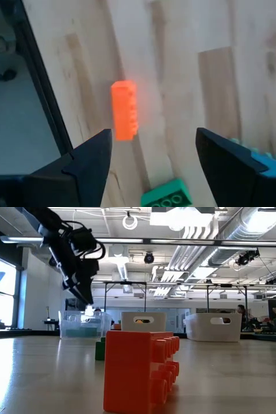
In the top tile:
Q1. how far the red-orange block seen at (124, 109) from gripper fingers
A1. roughly 4.0 inches

